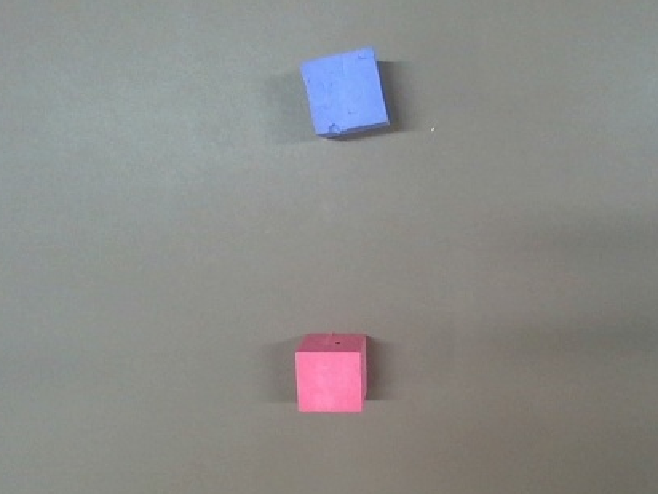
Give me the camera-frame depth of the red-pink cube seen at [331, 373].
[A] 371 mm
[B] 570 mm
B
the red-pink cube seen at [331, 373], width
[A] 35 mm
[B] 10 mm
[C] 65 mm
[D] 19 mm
C
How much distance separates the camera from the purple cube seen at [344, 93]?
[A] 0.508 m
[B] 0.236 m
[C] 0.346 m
A
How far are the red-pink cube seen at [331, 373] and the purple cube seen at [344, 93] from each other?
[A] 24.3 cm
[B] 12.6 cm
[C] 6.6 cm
A
